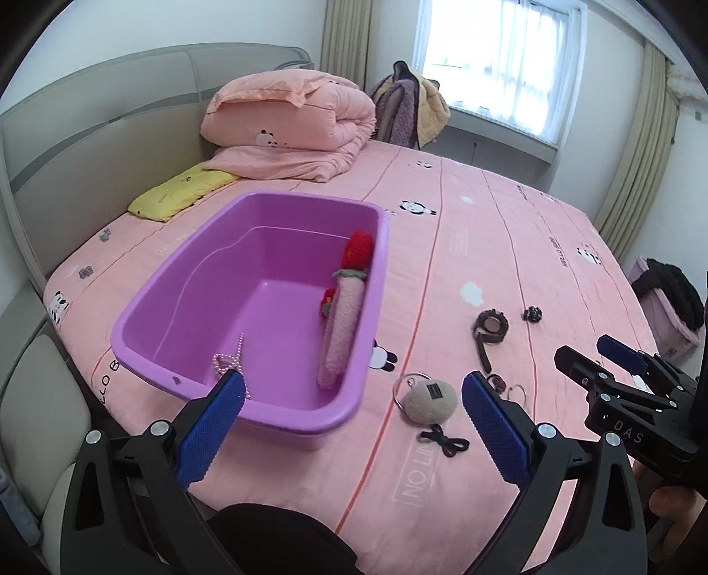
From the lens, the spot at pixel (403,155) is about 133.4 centimetres away.
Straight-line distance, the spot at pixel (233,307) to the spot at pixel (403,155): 128.9 centimetres.
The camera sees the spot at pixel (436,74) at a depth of 198.3 centimetres.
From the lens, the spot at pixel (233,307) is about 43.7 centimetres away.
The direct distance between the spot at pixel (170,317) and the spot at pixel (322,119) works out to 84.0 centimetres.
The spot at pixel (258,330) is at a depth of 44.4 centimetres.
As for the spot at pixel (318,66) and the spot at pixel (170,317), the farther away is the spot at pixel (318,66).
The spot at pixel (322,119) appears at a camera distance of 80.3 centimetres.
